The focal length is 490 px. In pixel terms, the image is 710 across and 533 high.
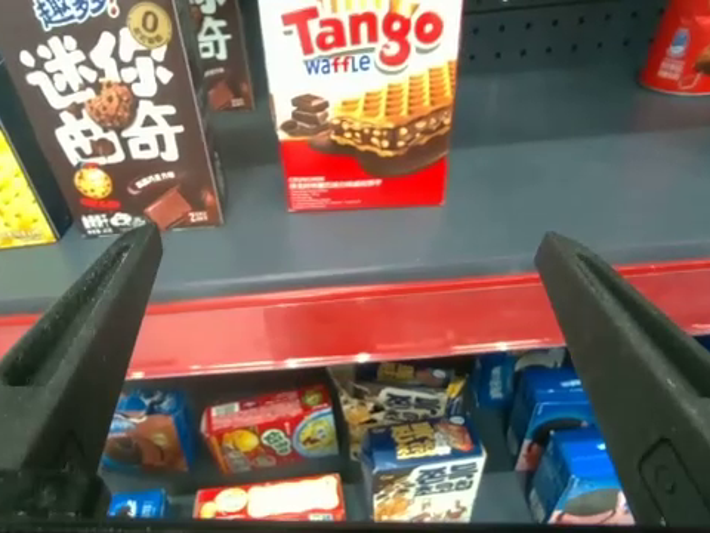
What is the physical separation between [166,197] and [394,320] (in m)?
0.149

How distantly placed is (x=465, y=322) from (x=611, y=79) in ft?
1.106

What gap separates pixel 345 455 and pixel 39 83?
51.9 cm

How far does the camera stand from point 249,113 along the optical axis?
44.0 cm

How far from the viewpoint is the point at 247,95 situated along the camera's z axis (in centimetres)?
43.6

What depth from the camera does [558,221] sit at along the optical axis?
29.3 cm

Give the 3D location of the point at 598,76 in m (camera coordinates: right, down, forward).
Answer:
(0.226, -0.177, 0.475)

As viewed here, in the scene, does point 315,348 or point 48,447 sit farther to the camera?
point 315,348

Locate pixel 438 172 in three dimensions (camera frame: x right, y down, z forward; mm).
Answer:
(49, -55, 292)

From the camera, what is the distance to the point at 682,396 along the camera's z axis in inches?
3.25

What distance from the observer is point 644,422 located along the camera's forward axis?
8.9 cm

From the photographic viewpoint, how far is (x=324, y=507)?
48.0cm

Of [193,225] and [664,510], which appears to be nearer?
[664,510]

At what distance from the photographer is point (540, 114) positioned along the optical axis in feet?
1.359

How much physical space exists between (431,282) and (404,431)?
256 millimetres

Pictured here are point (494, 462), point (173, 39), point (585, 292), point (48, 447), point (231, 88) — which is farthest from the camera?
point (494, 462)

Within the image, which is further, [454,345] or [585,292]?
[454,345]

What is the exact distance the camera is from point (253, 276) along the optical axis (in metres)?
0.258

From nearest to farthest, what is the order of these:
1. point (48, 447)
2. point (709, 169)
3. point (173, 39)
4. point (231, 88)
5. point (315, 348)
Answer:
point (48, 447), point (173, 39), point (315, 348), point (709, 169), point (231, 88)

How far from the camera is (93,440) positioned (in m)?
0.084

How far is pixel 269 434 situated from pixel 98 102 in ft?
1.422

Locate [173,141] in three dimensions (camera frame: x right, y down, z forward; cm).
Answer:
(-9.8, -6.8, 25.7)

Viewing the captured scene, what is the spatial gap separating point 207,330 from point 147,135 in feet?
0.360
